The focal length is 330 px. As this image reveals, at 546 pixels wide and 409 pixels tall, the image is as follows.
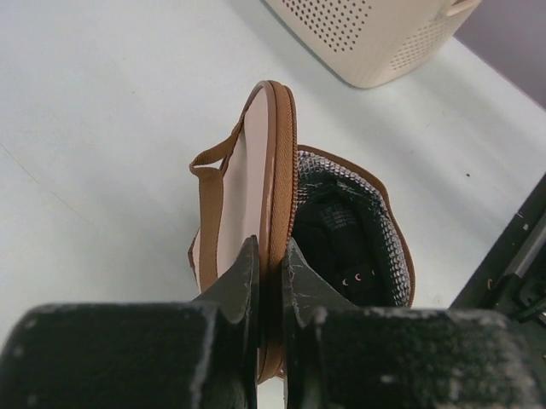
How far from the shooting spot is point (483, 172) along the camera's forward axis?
0.485m

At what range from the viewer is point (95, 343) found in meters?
0.032

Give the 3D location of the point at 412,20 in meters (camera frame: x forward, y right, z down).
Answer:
(0.381, 0.158, -0.216)

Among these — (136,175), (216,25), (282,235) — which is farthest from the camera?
(216,25)

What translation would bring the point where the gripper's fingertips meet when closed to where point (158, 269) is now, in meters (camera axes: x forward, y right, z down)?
(0.203, -0.123, 0.049)

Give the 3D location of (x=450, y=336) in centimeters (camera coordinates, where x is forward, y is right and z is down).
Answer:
(3.3, 1.7, 1.3)

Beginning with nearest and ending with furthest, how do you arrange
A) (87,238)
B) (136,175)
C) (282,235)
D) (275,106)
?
(282,235)
(275,106)
(87,238)
(136,175)

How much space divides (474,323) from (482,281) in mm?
465

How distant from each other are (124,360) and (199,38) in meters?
0.530

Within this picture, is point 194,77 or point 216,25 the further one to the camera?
point 216,25

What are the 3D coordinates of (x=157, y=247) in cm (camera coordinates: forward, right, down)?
(36.1, -12.9, 4.4)

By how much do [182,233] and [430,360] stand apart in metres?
0.361

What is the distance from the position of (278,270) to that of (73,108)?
415 millimetres

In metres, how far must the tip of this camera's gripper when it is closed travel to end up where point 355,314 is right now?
0.116

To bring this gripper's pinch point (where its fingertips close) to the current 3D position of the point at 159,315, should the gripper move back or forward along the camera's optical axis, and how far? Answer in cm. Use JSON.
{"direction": "back", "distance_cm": 11.5}

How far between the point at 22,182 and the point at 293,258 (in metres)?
0.376

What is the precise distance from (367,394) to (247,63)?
0.508m

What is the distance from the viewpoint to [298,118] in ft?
1.512

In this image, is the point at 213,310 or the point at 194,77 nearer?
the point at 213,310

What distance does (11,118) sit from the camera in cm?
38.5

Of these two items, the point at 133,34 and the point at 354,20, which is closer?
the point at 354,20

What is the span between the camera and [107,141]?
0.397 m

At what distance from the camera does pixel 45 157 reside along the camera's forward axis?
376mm

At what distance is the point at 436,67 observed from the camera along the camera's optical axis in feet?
1.806

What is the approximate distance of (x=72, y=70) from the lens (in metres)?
0.425

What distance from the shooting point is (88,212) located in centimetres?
36.1

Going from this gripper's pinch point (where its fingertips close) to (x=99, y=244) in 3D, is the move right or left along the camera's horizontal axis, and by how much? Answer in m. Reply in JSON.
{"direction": "left", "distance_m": 0.185}
